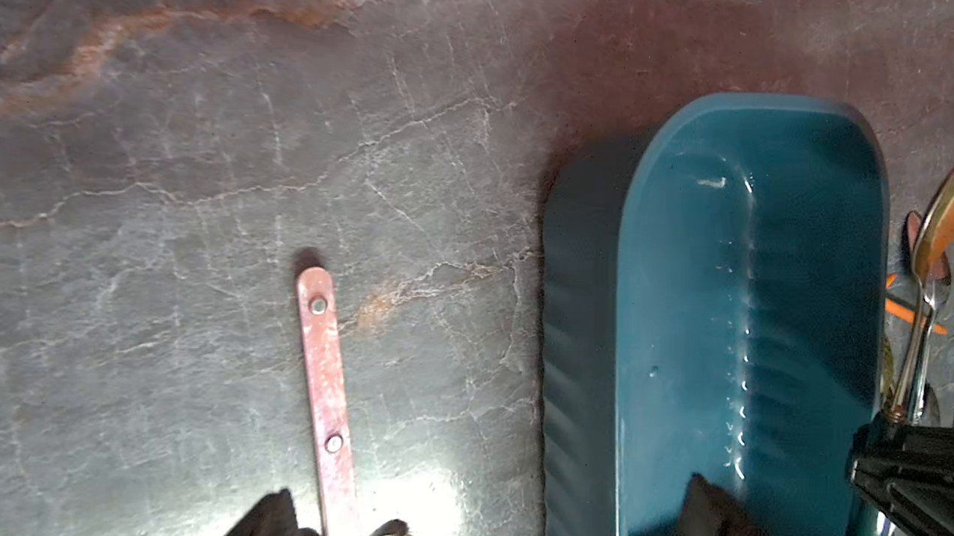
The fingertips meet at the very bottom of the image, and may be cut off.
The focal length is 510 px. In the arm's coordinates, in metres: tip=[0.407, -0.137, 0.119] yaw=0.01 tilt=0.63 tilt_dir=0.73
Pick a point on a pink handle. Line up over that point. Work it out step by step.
Pink handle: at (328, 390)
Where the gripper would land: (356, 355)
Gap right in the image: about -0.012 m
Gap up in the image: about -0.007 m
Image right, in the arm's axes = (cos(yaw), sin(yaw)) = (cos(0.01), sin(0.01)) = (1.000, 0.010)
Image up, in the arm's axes = (-sin(yaw), cos(yaw)) = (-0.010, 1.000)
Move = gap right * image right + gap up * image up = -0.012 * (1.000, 0.010) + (-0.007) * (-0.010, 1.000) = (-0.012, -0.007) m
Goal = tip + move = (0.407, -0.137) + (-0.012, -0.007) = (0.395, -0.144) m
Length of the move = sqrt((-0.012)^2 + (-0.007)^2) = 0.014 m
Lined up to begin with (within 0.02 m)? 0.014 < 0.02, so yes
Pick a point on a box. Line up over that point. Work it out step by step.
Box: at (588, 375)
Where the gripper would land: (356, 355)
Gap right in the image: about 0.072 m
Gap up in the image: about -0.005 m
Image right, in the arm's axes = (cos(yaw), sin(yaw)) = (cos(0.01), sin(0.01)) = (1.000, 0.010)
Image up, in the arm's axes = (-sin(yaw), cos(yaw)) = (-0.010, 1.000)
Move = gap right * image right + gap up * image up = 0.072 * (1.000, 0.010) + (-0.005) * (-0.010, 1.000) = (0.072, -0.004) m
Goal = tip + move = (0.407, -0.137) + (0.072, -0.004) = (0.479, -0.141) m
Length of the move = sqrt(0.072^2 + (-0.004)^2) = 0.072 m
Lined up to begin with (within 0.02 m)? 0.072 >= 0.02, so no
